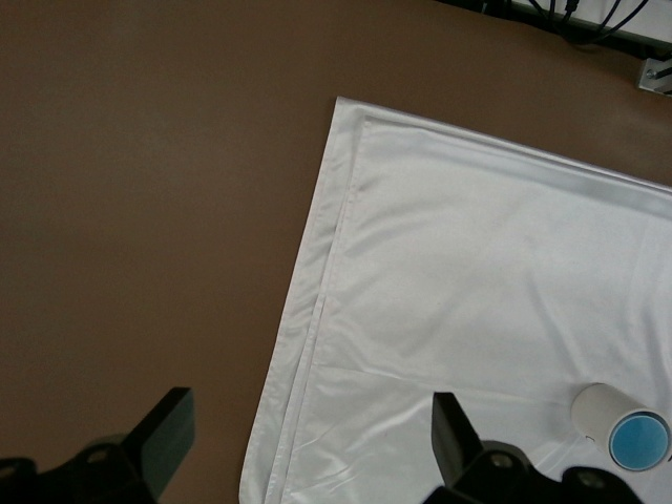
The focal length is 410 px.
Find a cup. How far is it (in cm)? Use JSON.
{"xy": [626, 429], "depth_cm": 53.0}
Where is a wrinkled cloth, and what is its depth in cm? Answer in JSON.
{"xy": [488, 270], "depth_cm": 58.5}
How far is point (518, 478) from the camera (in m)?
0.10
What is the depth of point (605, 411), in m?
0.56
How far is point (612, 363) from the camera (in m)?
0.61
